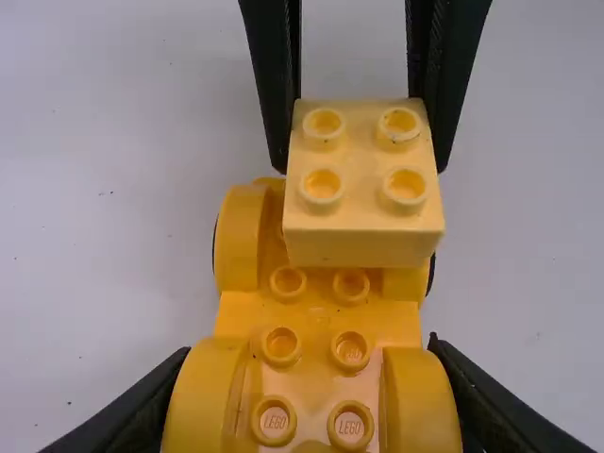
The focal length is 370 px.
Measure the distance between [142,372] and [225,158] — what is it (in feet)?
0.286

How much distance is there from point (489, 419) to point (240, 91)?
0.169m

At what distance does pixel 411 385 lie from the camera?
0.236 feet

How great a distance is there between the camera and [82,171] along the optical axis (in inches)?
5.88

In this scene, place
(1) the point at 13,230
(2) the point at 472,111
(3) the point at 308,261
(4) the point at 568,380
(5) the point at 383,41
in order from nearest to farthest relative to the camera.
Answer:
(3) the point at 308,261 < (4) the point at 568,380 < (1) the point at 13,230 < (2) the point at 472,111 < (5) the point at 383,41

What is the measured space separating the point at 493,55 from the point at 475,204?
11.5 cm

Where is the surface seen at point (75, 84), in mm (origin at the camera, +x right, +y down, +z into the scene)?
(-118, -73, 184)

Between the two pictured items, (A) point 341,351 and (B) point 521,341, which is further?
(B) point 521,341

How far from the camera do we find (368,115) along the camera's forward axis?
85mm

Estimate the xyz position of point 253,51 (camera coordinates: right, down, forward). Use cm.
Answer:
(-1.2, -3.8, 7.8)

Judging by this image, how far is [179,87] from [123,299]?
0.114m

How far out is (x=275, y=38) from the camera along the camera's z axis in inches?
3.00

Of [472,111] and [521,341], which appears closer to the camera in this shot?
[521,341]

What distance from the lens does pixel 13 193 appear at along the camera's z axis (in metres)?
0.142

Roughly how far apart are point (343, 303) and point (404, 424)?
0.031 m

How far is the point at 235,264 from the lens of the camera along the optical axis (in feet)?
0.309

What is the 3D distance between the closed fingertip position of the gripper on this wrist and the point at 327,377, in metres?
0.012

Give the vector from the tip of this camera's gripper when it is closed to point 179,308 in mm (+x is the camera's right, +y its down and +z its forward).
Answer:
(-42, -10, 21)

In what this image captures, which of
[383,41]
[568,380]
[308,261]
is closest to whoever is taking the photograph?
[308,261]

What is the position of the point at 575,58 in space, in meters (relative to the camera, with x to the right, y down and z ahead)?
(0.147, -0.095, 0.202)

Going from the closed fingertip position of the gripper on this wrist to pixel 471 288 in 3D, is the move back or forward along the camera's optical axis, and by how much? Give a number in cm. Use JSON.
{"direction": "forward", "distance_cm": 2.5}

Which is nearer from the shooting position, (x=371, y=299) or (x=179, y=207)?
(x=371, y=299)

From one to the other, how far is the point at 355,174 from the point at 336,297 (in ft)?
0.105

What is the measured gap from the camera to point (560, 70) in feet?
0.641

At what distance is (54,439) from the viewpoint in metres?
0.095

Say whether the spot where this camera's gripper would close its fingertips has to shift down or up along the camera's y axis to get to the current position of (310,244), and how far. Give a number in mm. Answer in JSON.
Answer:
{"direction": "up", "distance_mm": 31}

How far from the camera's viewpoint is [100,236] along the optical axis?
0.131 meters
